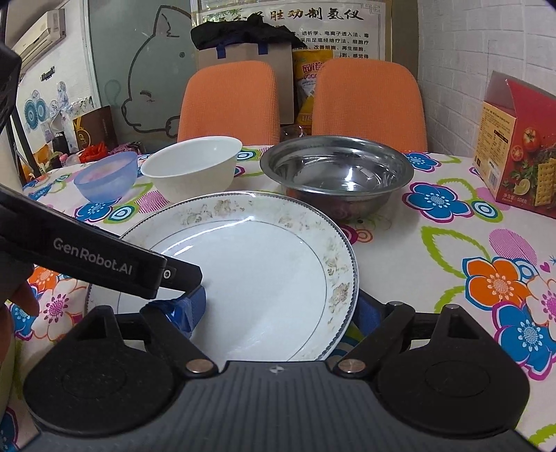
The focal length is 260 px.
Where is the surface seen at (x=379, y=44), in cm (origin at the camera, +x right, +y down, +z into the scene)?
(46.3, -83.9, 90.7)

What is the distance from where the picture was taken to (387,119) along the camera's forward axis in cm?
69.8

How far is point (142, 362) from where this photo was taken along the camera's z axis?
5.2 cm

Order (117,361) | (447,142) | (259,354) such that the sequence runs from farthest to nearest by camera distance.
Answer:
(447,142) → (259,354) → (117,361)

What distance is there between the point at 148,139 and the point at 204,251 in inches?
61.62

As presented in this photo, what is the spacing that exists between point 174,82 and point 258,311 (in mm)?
1467

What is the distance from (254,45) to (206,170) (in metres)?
0.945

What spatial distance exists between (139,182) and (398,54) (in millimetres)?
1206

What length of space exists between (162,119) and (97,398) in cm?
161.9

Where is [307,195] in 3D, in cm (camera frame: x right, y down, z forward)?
(2.2, -2.5, 19.9)

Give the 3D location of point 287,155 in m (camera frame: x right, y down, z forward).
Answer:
(0.009, -0.075, 0.264)

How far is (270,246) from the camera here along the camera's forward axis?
193 millimetres

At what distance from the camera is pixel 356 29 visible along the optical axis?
88.2 cm

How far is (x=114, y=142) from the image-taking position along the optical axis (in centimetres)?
138.6

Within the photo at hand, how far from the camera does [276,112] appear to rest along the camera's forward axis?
2.383 ft

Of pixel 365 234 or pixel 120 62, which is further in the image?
pixel 120 62

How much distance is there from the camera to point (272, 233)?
0.200 m

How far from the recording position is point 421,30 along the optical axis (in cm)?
77.2

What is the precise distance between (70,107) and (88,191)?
6.311 ft

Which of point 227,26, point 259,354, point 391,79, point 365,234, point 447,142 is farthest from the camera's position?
point 227,26

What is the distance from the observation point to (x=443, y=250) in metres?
0.184

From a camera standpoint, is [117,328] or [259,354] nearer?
[117,328]

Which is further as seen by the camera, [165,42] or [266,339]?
[165,42]
